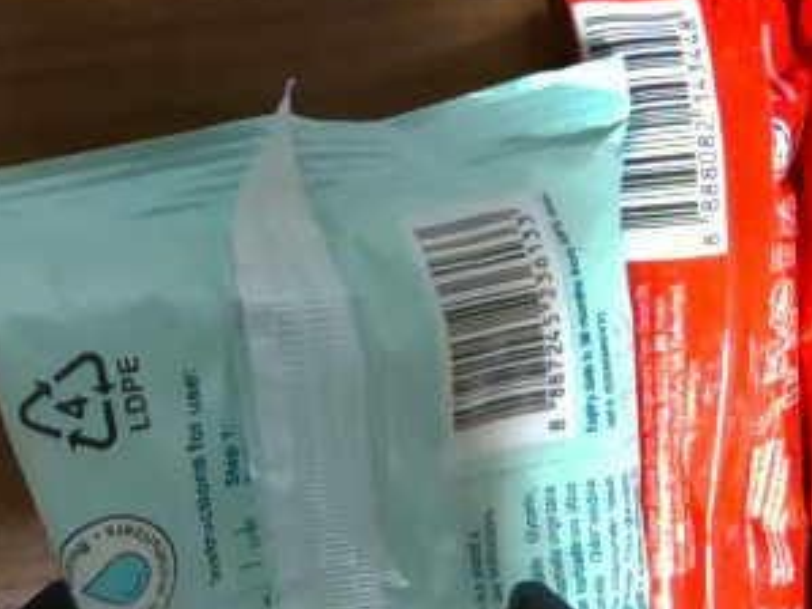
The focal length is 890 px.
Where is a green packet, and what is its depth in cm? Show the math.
Location: (291, 305)
Edge pixels: (35, 498), (633, 422)
Apparent span = sqrt((633 - 35)^2 + (498 - 422)^2) = 603 px
Actual span: about 6.7 cm
Distance = focal length * actual span / apparent span = 890 * 6.7 / 603 = 9.9 cm
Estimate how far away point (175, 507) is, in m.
0.090
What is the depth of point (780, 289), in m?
0.110
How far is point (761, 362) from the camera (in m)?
0.110
